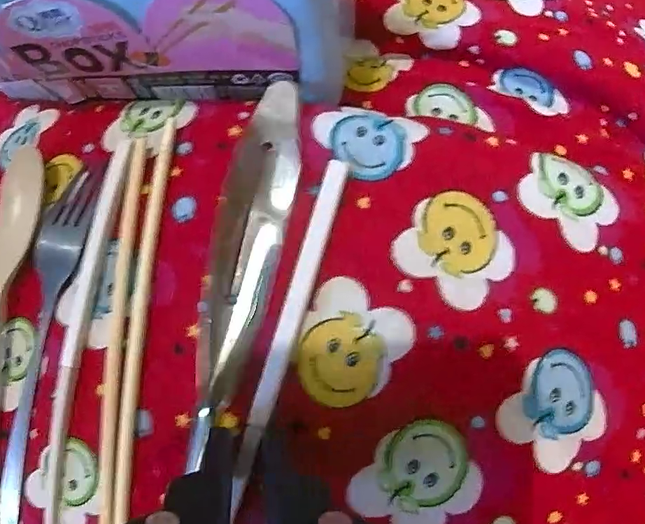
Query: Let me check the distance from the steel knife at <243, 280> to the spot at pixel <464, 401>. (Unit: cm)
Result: Best guess: 7.8 centimetres.
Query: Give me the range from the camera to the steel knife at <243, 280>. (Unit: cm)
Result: The steel knife at <243, 280> sits about 13.2 centimetres away.
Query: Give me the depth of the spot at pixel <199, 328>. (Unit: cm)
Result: Approximately 12.9 centimetres.
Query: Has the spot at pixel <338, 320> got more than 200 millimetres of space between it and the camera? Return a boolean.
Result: False
